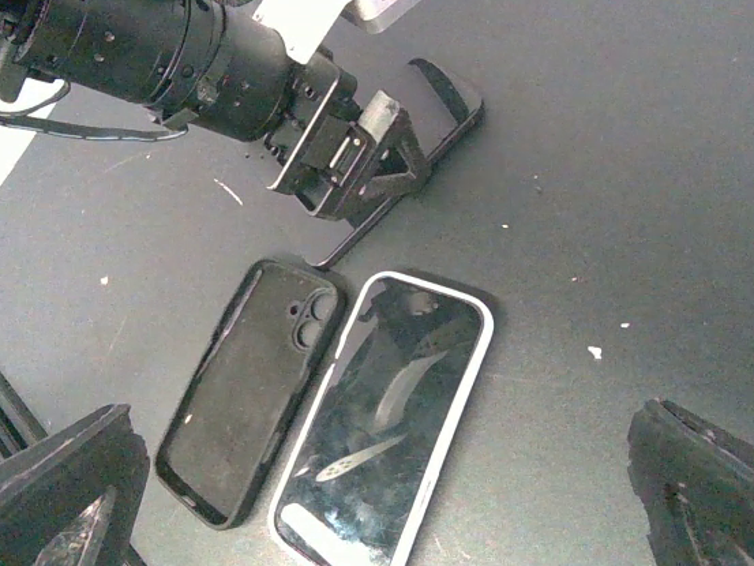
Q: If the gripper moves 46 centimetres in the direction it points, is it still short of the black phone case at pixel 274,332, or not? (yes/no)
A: no
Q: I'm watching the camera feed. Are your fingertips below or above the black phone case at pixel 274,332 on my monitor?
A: below
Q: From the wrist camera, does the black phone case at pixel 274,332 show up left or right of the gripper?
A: left
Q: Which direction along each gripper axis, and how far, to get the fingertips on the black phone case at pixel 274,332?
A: left: 6.6 centimetres, down: 12.2 centimetres, forward: 20.3 centimetres
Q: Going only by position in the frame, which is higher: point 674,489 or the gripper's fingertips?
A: the gripper's fingertips
